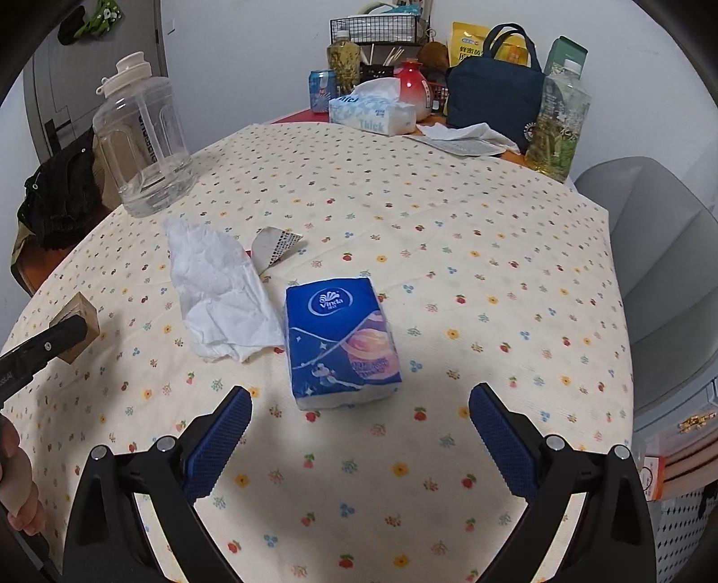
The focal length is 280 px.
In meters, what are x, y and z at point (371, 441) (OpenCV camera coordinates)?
(0.006, 0.068, 0.127)

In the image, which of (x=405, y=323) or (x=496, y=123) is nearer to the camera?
(x=405, y=323)

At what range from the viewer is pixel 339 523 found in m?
0.101

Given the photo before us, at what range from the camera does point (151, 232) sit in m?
0.244

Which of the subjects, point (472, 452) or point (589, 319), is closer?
point (472, 452)

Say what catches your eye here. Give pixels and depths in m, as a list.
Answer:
- crumpled white tissue [220, 292]: 0.135 m
- blue tissue pack [341, 343]: 0.137 m
- torn silvery wrapper scrap [274, 245]: 0.190 m

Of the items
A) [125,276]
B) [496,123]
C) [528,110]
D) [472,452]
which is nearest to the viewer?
[472,452]

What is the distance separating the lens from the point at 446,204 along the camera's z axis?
257 mm

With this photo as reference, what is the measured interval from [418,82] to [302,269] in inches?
19.32

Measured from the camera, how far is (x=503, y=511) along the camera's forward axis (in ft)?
0.324

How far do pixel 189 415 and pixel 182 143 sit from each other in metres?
0.337

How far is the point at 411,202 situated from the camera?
259 millimetres

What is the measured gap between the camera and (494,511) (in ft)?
0.327

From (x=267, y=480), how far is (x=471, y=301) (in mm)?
169

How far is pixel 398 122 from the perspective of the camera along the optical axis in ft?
1.233

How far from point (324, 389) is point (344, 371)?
0.013 meters

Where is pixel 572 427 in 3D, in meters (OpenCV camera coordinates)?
(0.135, 0.076, 0.122)

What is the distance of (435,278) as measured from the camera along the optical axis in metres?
0.195
